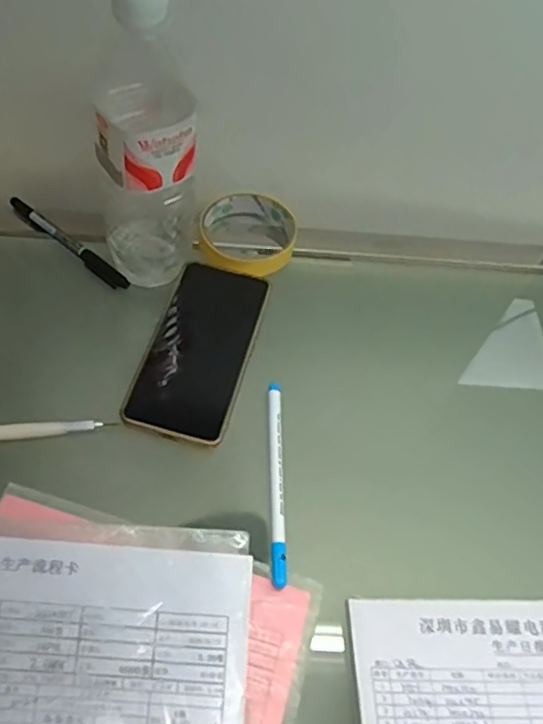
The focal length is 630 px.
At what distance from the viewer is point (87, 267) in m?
0.531

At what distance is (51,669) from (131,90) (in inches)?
14.64

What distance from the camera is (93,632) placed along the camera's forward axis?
292mm

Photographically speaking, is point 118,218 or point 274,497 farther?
point 118,218

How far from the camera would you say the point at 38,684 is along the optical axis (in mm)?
279

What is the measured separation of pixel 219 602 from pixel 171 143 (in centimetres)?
28.9

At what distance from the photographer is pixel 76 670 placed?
28.5cm

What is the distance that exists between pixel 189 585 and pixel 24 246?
344 mm

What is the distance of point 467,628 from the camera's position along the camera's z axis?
39.1cm

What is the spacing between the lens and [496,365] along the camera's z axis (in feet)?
2.119

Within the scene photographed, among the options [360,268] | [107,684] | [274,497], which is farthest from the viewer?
[360,268]

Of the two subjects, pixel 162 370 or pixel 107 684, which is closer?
pixel 107 684

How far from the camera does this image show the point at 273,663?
36.5cm

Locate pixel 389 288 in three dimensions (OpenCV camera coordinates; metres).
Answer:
(0.110, -0.068, 0.613)

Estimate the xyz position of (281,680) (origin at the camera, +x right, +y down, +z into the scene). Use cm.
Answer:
(0.6, 18.8, 36.1)

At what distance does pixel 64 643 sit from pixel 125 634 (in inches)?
1.15

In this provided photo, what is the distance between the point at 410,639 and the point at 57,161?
0.474 metres

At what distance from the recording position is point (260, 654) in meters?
0.367

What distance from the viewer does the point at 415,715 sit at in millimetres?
357

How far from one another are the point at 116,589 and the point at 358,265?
0.386 meters

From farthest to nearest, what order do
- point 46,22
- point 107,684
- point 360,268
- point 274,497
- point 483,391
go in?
point 483,391 > point 360,268 > point 46,22 > point 274,497 > point 107,684

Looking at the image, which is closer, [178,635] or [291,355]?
[178,635]

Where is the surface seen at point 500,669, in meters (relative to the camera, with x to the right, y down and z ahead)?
(0.138, 0.186, 0.380)
